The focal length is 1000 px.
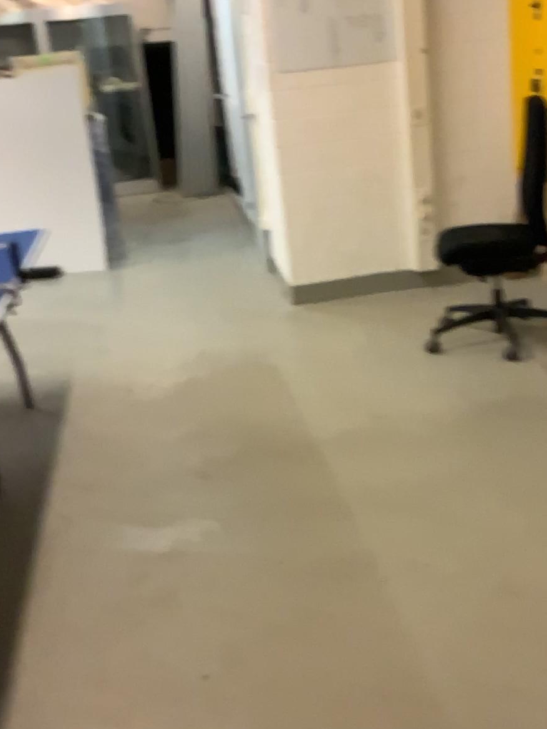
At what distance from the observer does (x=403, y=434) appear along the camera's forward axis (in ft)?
12.3

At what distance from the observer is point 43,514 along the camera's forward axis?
3423 millimetres

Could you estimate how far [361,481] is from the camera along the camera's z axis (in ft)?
11.2

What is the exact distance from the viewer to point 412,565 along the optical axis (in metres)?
2.83

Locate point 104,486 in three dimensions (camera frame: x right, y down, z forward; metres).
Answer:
(-0.60, 0.43, 3.59)

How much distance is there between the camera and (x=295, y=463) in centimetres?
361

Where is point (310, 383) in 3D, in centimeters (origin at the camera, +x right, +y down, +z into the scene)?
(16, 8, 442)

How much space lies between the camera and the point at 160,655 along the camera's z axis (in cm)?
255

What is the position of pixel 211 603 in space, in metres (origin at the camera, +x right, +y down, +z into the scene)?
(-0.17, 0.66, 2.76)

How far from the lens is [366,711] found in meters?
2.24

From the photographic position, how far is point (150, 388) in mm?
4558

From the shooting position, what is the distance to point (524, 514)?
304 cm
